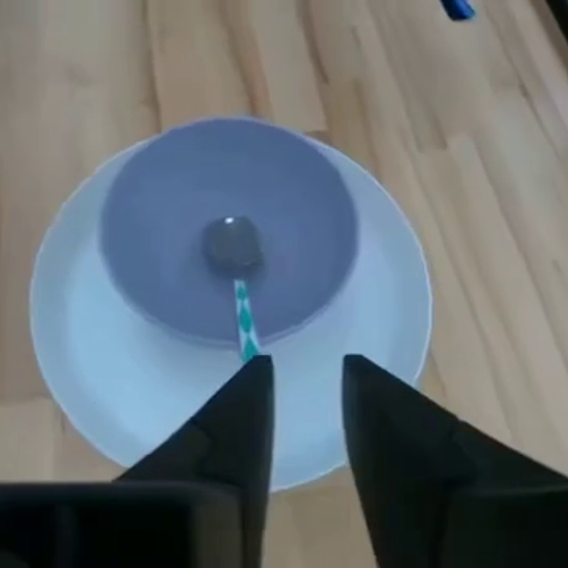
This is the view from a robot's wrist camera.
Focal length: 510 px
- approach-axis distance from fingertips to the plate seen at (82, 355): 7.8 in.
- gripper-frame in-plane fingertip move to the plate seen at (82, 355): 5.1 in left / 4.0 in down.
